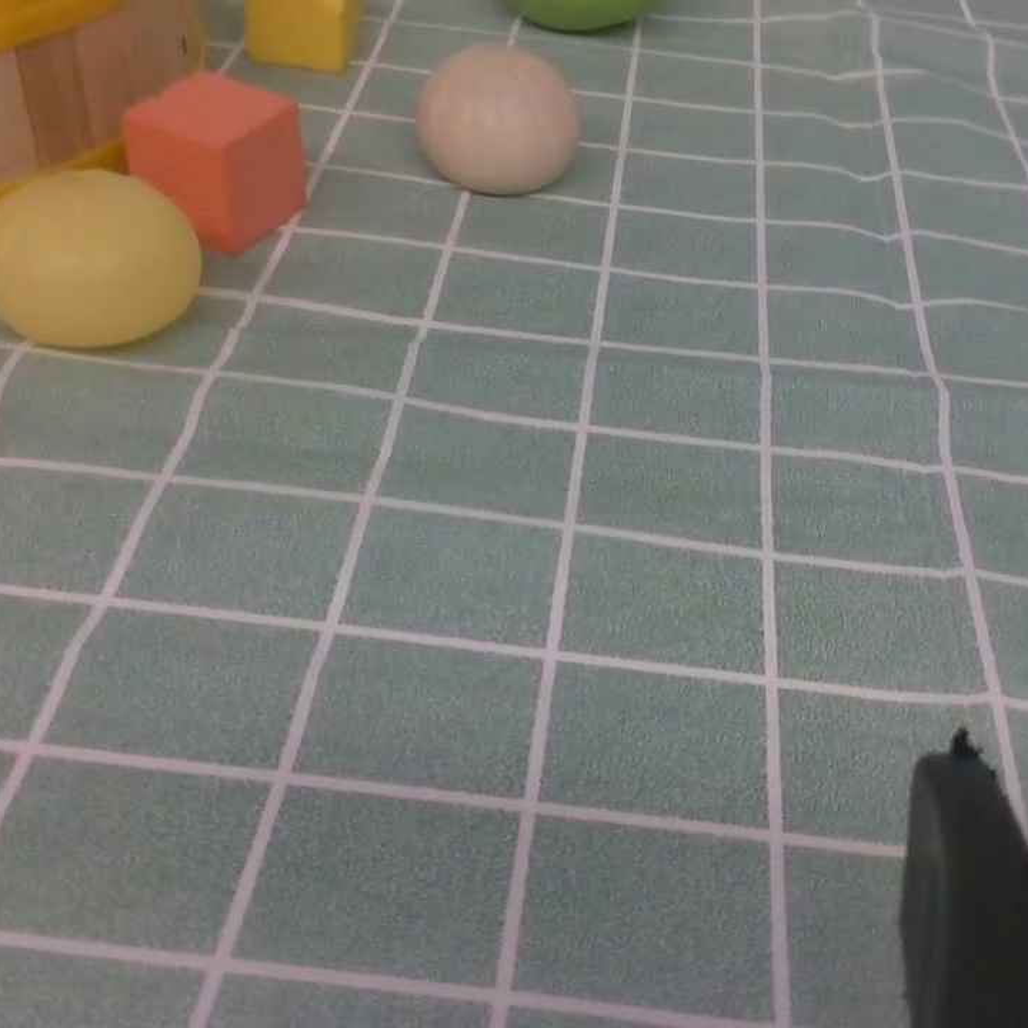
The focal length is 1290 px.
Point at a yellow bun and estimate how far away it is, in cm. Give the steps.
Location: (86, 259)
Edge pixels: (87, 170), (87, 349)
Span in the image = 349 - 170 = 179 px
Actual span: about 4.5 cm
Depth = focal length * actual span / span in the image = 1290 * 4.5 / 179 = 32.4 cm
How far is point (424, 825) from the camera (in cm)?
24.7
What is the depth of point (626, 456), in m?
0.330
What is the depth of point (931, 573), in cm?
30.4
